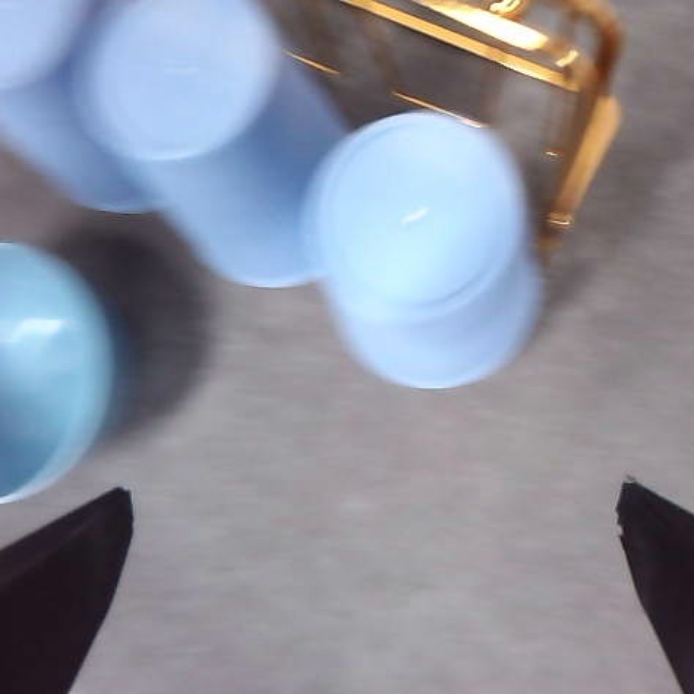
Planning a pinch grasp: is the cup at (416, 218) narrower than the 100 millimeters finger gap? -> yep
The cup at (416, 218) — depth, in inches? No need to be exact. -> ~7 inches
